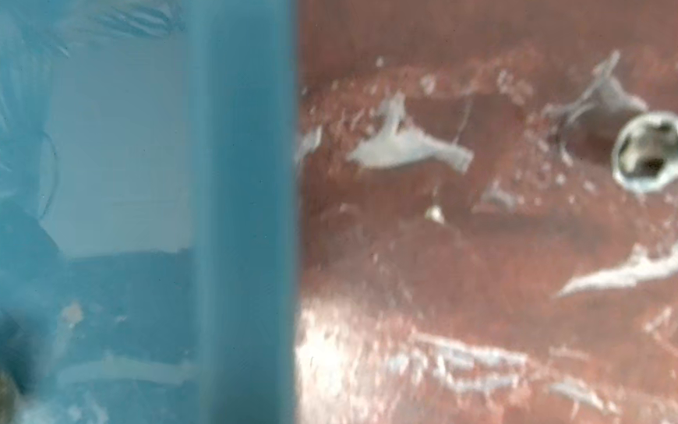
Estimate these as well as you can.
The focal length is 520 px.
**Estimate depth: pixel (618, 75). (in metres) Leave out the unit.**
0.123

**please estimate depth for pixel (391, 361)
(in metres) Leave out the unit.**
0.136

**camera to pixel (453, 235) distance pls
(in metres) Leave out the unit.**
0.129

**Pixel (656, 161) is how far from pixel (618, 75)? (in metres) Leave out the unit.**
0.023

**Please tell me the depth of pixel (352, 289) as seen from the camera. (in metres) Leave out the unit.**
0.130

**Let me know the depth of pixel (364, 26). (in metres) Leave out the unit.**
0.115

